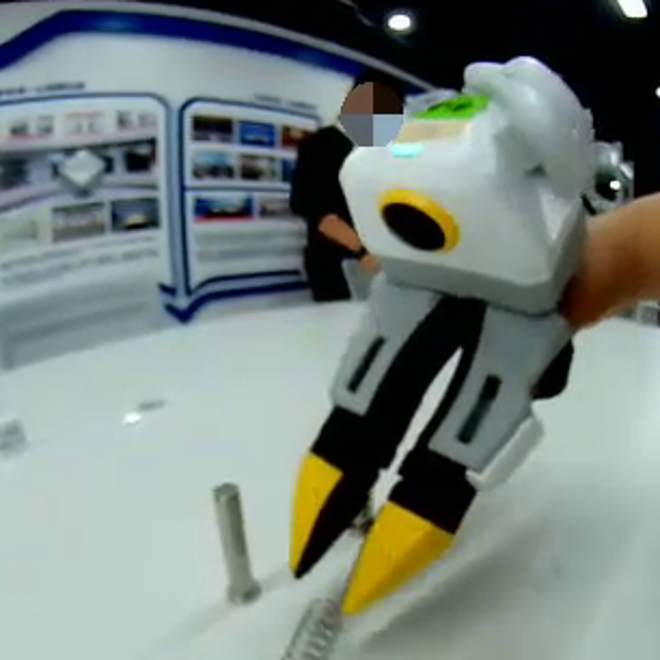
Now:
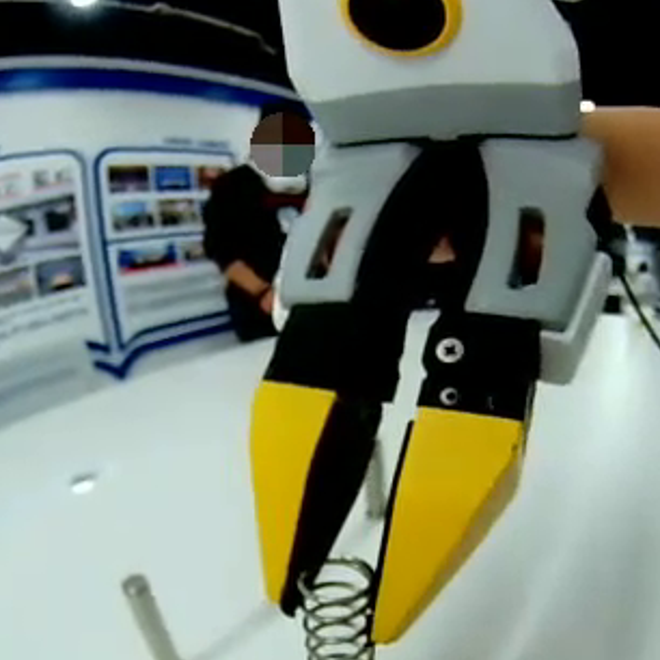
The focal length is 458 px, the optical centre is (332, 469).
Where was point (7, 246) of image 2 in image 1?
[84, 181]
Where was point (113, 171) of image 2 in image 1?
[197, 120]
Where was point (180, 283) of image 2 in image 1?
[253, 237]
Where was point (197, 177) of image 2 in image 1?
[281, 136]
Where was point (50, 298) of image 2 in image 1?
[122, 236]
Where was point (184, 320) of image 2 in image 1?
[254, 273]
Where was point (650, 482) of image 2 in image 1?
out of view
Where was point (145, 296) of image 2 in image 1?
[217, 245]
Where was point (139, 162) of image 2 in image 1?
[224, 114]
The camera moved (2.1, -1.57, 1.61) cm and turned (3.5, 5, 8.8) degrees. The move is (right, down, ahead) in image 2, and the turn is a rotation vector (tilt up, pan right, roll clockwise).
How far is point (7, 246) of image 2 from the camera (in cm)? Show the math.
In image 1: (84, 181)
Lens distortion: too large to triangulate
Depth by eye ≈ 148.3 cm
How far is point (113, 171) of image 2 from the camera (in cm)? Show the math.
In image 1: (197, 120)
Lens distortion: too large to triangulate
Depth by eye ≈ 177.1 cm
